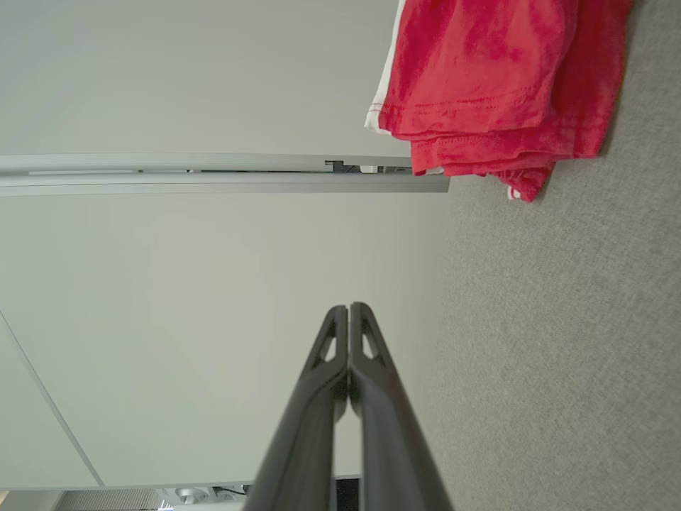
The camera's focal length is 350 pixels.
camera to pixel 557,453 distance pls
A rough figure will do. Answer in a sentence. It's 200 mm away.
Please determine how far apart pixel 326,28 and pixel 669,270 are. A rough figure will do. Tell me briefly. Best guess: 605 mm.
depth of pixel 326,28
A rough figure will do. Tell me briefly. Roughly 590 mm from the viewpoint.
Depth reading at pixel 441,135? A rough figure will do. Tell me briefly. Depth: 226 mm.
